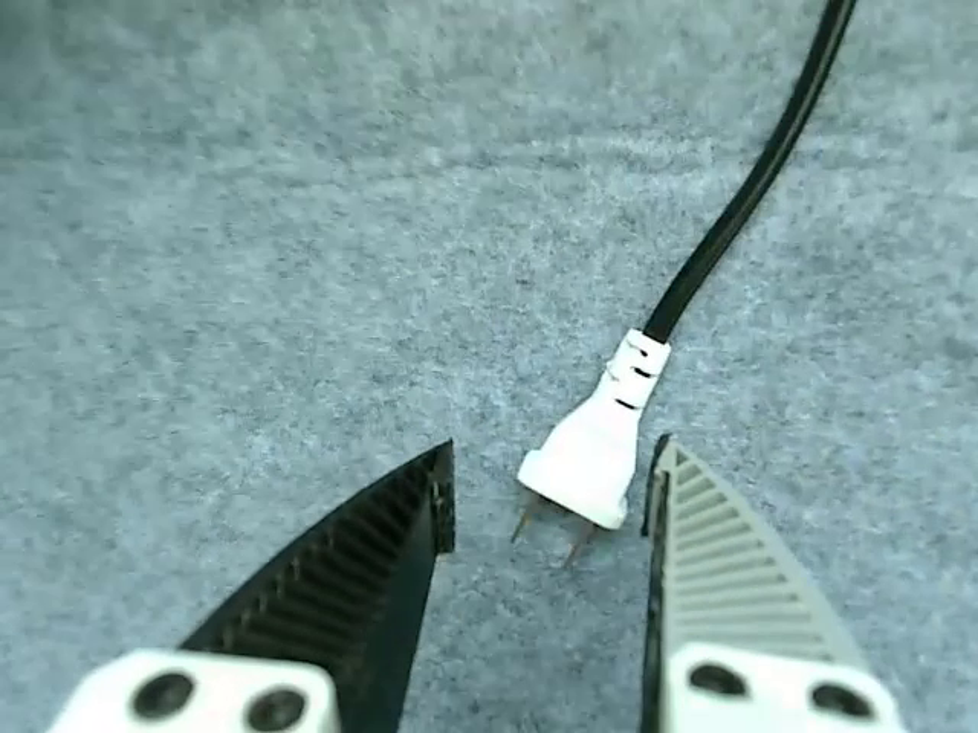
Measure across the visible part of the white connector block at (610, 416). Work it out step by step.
Actual size ≈ 4.8 cm
Edges: (565, 507), (650, 337)
Size in pixels = √((650 − 565)² + (507 − 337)²) = 190 px
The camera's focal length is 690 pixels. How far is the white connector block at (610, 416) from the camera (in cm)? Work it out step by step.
Depth = focal length × actual size / size in pixels = 690 × 4.8 / 190 = 17.4 cm
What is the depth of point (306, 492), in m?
0.204
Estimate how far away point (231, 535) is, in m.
0.212
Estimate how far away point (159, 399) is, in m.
0.214
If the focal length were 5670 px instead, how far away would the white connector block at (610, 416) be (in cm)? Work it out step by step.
Depth = focal length × actual size / size in pixels = 5670 × 4.8 / 190 = 143.2 cm
